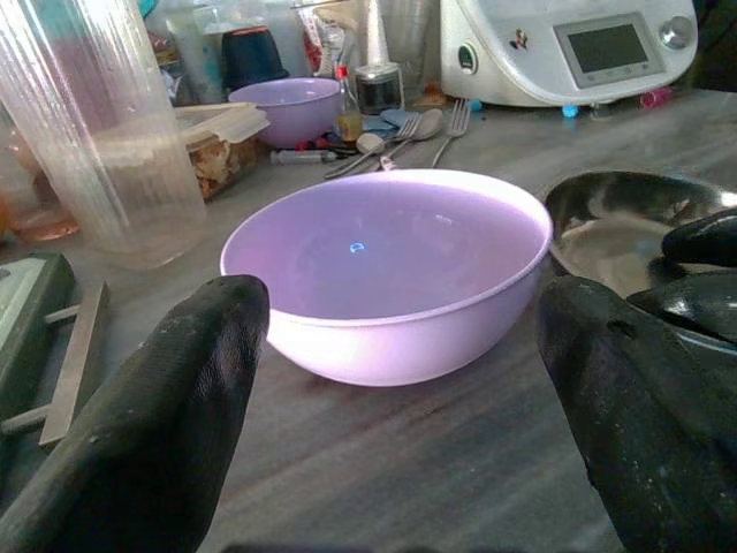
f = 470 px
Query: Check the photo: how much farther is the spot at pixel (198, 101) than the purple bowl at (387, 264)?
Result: 0.384 metres
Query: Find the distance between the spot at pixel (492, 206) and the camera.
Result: 0.230 metres
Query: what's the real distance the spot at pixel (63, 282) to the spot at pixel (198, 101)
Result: 0.397 metres
